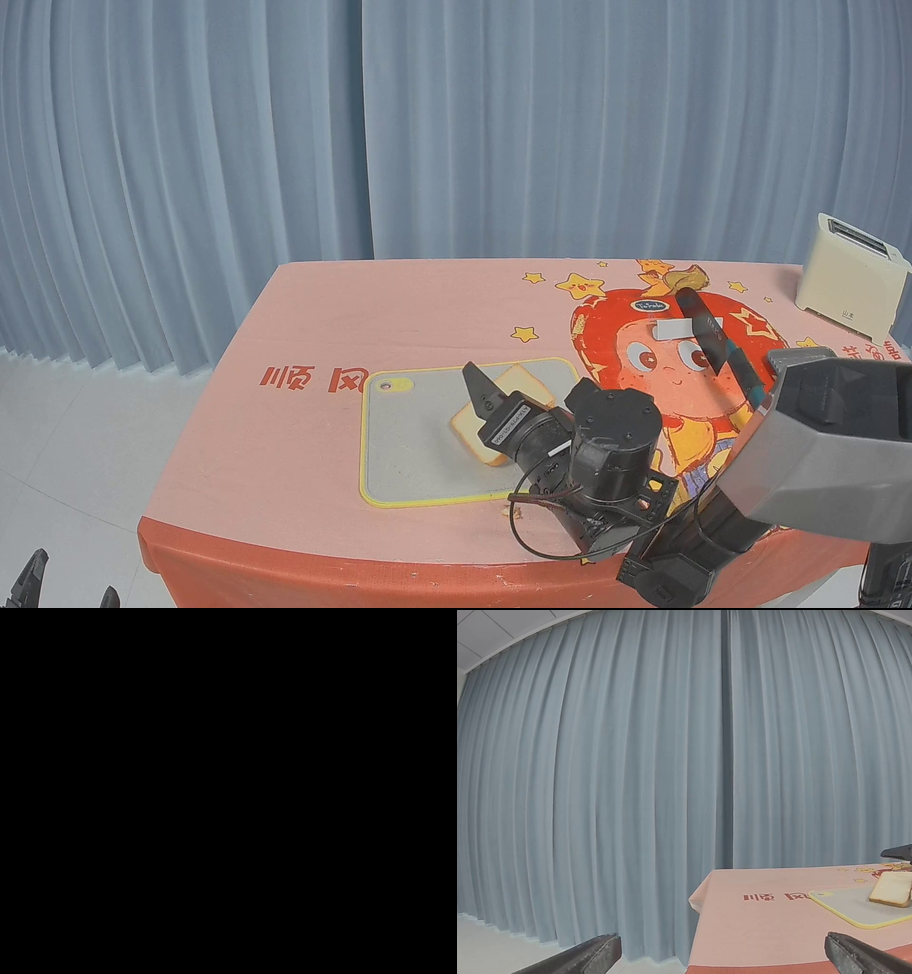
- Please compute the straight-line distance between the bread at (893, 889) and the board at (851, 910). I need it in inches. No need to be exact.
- 4in
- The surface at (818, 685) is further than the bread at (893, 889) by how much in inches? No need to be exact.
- 38in
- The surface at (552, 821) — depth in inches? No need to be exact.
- 56in
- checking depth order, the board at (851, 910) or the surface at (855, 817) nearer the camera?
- The board at (851, 910)
